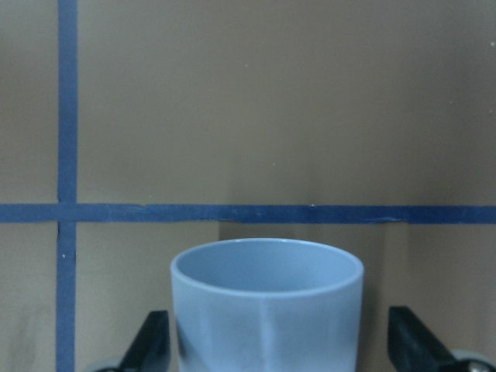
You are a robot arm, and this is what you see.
Operator: Determine whether the cup is within 100 millimetres of the end-effector fingertips.
Robot: yes
